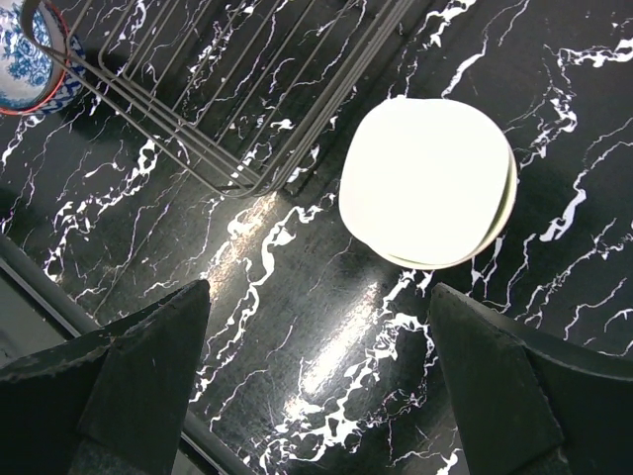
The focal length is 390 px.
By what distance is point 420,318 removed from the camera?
34.2 centimetres

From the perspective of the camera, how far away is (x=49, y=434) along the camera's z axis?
63 millimetres

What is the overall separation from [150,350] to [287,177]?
0.279 m

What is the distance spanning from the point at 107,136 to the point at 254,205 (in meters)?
0.190

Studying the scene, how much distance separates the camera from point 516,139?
0.328m

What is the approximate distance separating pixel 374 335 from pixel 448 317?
0.232m

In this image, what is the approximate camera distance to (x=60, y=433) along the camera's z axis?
0.066 meters

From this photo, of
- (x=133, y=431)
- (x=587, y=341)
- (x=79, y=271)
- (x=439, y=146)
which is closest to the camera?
(x=133, y=431)

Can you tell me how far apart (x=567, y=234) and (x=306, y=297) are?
0.230 m

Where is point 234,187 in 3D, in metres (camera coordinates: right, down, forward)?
(-0.084, -0.053, 0.380)

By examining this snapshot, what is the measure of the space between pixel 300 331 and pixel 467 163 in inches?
8.36

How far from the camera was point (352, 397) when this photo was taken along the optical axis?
353 mm

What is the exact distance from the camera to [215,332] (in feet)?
1.263

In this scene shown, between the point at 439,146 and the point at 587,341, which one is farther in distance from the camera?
the point at 587,341

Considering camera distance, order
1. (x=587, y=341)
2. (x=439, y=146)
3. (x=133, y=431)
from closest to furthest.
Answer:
(x=133, y=431)
(x=439, y=146)
(x=587, y=341)

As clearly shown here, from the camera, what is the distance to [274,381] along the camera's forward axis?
370 mm

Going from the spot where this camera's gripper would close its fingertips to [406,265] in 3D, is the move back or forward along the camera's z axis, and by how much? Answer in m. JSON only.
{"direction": "forward", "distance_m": 0.129}

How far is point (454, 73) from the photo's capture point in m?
0.341

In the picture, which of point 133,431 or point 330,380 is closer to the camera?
point 133,431

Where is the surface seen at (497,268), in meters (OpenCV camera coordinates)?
(0.151, 0.023, 0.329)

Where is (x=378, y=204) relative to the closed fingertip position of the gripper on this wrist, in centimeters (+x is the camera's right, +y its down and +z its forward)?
(4.1, -4.5, 11.4)

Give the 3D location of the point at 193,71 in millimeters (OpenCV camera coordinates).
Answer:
(-131, -175, 397)

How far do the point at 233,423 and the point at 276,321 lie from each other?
0.111 metres

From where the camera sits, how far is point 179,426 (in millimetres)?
120

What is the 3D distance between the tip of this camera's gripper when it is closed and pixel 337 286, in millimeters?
212

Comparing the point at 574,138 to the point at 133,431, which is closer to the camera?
the point at 133,431

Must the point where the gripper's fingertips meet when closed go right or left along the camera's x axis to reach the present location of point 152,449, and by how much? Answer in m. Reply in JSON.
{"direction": "left", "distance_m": 0.042}
